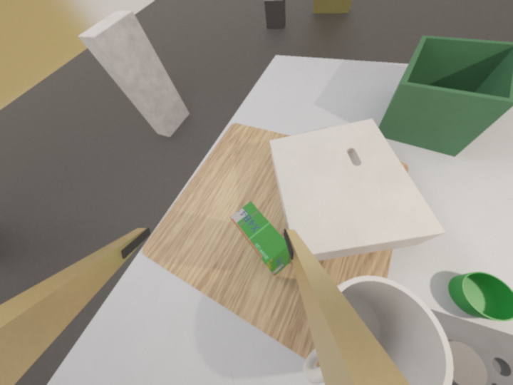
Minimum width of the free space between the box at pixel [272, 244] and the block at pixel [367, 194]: 0.6 cm
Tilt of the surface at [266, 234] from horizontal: 0 deg
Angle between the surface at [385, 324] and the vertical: 6 deg
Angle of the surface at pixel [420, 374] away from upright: 2 deg
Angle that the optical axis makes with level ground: 60 deg
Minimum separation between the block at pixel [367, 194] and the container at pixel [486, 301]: 5.2 cm
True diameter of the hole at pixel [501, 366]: 1.6 cm
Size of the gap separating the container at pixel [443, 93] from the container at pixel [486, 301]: 21.0 cm
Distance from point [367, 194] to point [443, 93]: 19.3 cm
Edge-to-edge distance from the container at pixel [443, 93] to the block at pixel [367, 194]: 3.5 cm
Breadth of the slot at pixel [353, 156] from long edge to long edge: 1.4 cm
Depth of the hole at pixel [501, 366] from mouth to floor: 0.7 cm
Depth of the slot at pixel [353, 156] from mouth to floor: 1.1 cm
